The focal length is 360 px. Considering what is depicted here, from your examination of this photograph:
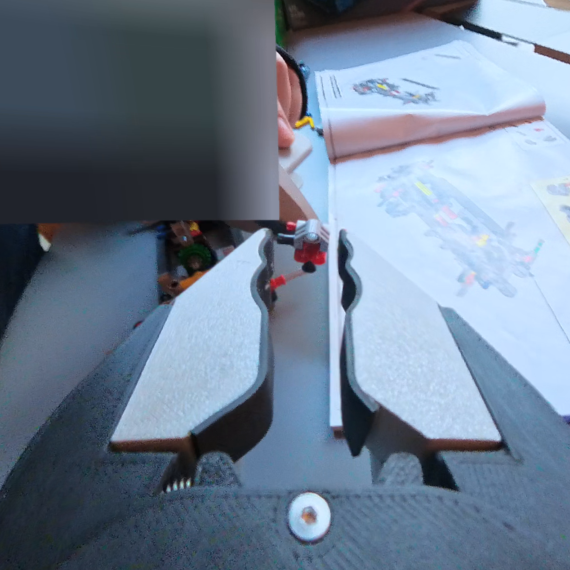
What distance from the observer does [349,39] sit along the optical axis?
0.629 meters

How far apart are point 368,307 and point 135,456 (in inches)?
2.36

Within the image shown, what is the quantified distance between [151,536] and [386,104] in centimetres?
39.8

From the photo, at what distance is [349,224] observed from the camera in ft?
0.896

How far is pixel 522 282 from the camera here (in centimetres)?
19.6

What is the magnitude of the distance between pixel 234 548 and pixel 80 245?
38.8cm

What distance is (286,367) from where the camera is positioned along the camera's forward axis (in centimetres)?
20.8

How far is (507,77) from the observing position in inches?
13.53

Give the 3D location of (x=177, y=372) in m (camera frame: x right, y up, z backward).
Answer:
(-0.022, -0.018, -0.078)

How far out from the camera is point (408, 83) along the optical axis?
405 mm

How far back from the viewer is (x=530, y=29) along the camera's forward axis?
0.443 m

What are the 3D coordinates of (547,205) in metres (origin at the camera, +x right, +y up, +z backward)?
(0.175, 0.053, -0.227)

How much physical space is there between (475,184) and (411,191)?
0.047 m

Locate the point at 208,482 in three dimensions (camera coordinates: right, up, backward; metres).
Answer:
(-0.012, -0.031, -0.059)

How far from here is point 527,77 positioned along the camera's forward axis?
35.8 centimetres

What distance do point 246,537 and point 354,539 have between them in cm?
1.4

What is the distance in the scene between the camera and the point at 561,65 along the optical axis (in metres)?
0.359

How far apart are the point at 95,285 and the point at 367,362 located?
298 millimetres
